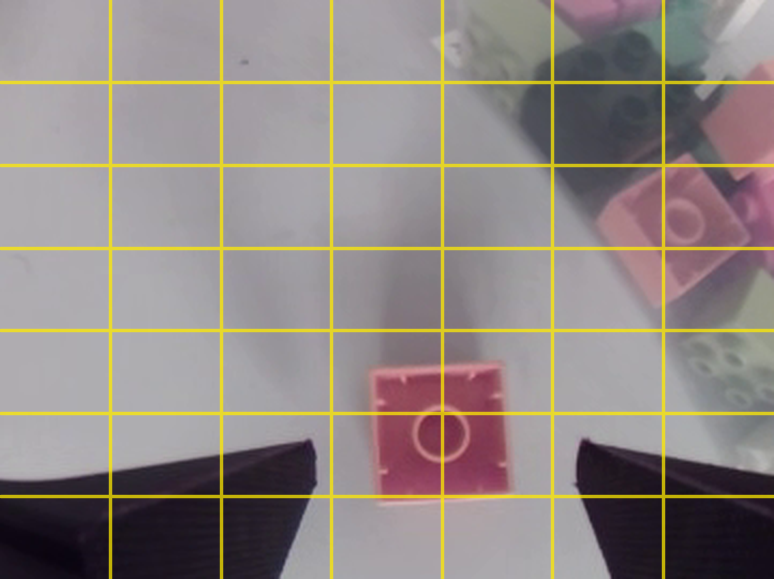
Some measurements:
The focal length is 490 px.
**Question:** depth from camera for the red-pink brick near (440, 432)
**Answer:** The camera's distance to the red-pink brick near (440, 432) comes out to 11.1 centimeters.

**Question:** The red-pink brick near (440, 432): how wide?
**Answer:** The real-world width of the red-pink brick near (440, 432) is close to 3.0 centimeters.

